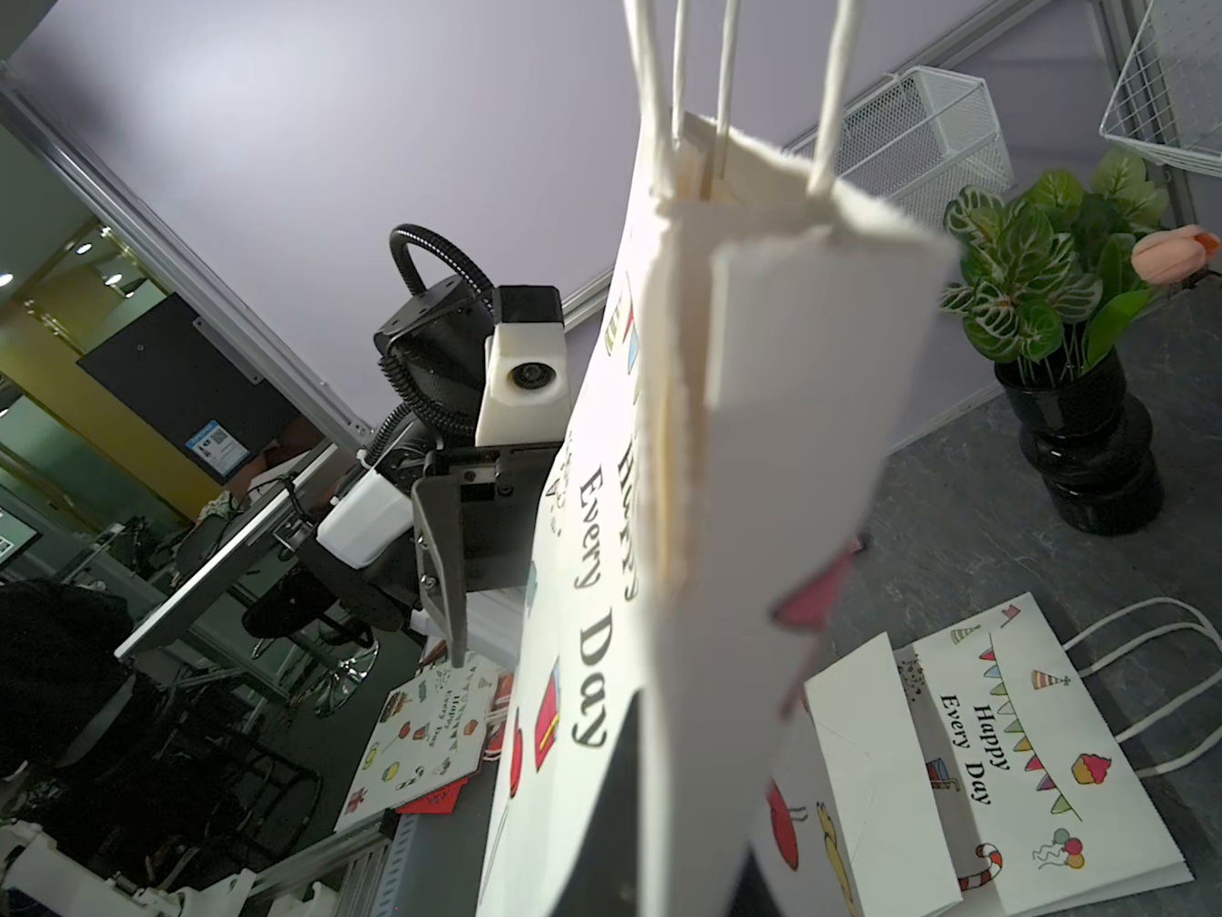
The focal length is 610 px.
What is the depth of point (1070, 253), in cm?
45.1
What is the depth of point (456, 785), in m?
0.834
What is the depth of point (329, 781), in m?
0.074
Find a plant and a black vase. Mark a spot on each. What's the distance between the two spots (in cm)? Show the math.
Plant: pixel (1049, 296), depth ~ 45.8 cm
Black vase: pixel (1085, 421), depth ~ 52.0 cm
Offset across the image ~ 11.6 cm
Depth offset = 52.0 - 45.8 = 6.2 cm
Total distance = sqrt(offset across the image**2 + depth offset**2) = sqrt(11.6**2 + 6.2**2) = 13.2 cm
